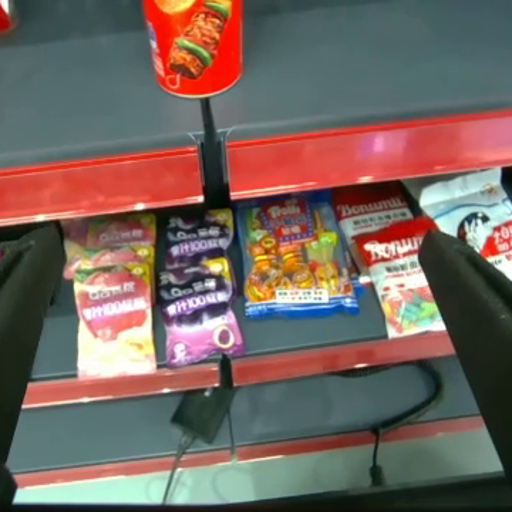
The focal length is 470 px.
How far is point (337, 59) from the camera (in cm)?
34.9
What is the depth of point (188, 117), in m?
0.323
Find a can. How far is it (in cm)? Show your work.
Position in the image: (195, 27)
Edge pixels: (151, 49), (241, 49)
Size in the image = 241 − 151 = 90 px
Real size ≈ 6.1 cm
Distance from the camera = focal length × real size ÷ size in the image = 470 × 6.1 ÷ 90 = 31.9 cm
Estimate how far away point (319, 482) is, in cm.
100.1
